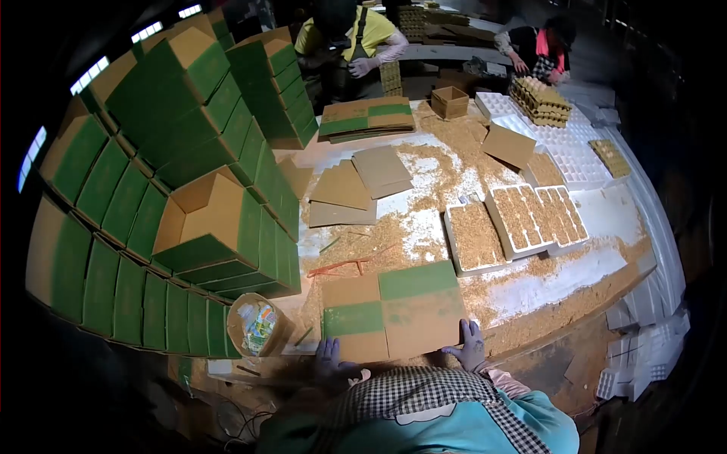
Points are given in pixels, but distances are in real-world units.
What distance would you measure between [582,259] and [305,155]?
53.02 inches

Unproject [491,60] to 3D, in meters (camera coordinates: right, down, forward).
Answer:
(1.293, -1.800, 1.834)

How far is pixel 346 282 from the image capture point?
2.385ft

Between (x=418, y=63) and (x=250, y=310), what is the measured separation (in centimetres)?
337.0

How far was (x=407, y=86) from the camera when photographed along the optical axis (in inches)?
106.82

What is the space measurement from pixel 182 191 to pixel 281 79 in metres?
0.615

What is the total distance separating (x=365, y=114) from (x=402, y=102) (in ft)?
0.695

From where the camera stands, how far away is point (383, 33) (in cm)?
83.3

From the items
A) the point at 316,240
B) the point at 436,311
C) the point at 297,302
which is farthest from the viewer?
the point at 316,240

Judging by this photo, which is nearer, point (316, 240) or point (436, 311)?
point (436, 311)

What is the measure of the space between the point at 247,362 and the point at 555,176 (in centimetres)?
155.6

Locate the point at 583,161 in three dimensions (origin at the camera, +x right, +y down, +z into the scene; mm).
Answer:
(1092, -324, 800)

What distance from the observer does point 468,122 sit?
106.6 centimetres

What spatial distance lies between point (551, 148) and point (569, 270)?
1.982 feet

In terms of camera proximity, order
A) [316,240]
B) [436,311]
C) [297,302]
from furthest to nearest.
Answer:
[316,240] > [297,302] > [436,311]

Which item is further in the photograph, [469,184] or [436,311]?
[469,184]

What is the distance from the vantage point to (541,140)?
0.879 m

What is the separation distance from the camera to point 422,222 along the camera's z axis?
2.687 feet

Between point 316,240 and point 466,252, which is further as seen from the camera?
point 316,240

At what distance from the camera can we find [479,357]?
18.87 inches

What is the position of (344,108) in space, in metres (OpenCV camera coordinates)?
(-0.150, -0.597, 1.089)

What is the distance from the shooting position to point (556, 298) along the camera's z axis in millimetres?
609

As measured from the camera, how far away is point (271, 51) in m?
0.660
